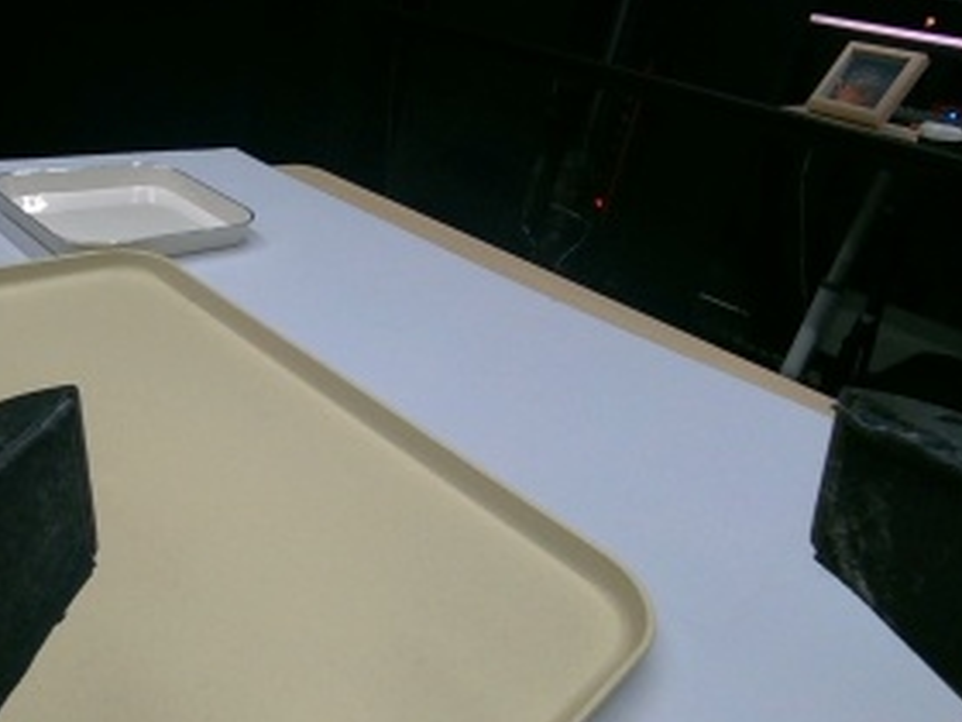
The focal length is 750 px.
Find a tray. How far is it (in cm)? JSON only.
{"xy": [108, 204], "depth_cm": 57.8}
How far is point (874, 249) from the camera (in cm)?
143.9
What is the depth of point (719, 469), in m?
0.380
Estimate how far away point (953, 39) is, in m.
1.486
